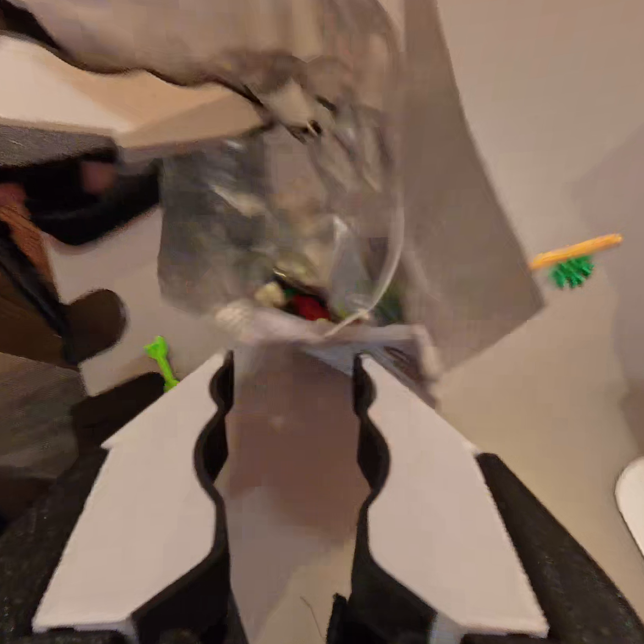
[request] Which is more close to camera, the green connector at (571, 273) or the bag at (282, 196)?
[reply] The bag.
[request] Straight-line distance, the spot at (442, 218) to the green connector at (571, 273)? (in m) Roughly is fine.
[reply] 0.25 m.
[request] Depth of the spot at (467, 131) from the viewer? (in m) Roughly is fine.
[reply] 0.17 m.
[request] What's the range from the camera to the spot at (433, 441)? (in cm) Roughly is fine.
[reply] 9 cm.
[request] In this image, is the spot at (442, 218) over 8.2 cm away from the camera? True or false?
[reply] True.
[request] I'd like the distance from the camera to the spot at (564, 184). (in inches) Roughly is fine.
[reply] 15 in.
